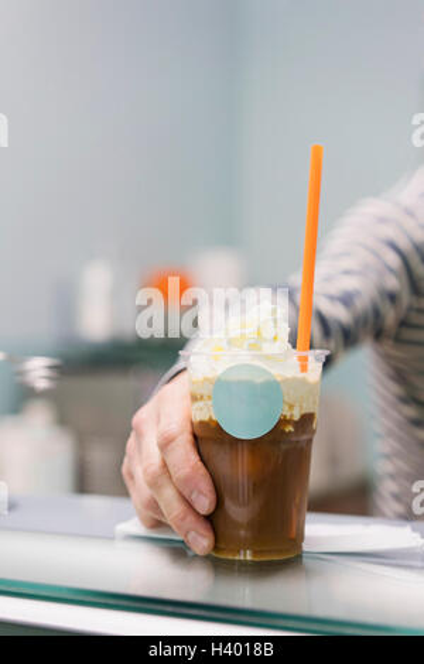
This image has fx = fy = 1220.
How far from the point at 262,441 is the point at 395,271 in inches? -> roughly 15.9 in
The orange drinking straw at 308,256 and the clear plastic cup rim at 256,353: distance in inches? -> roughly 2.8 in
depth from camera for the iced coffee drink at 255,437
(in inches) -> roughly 28.9 in
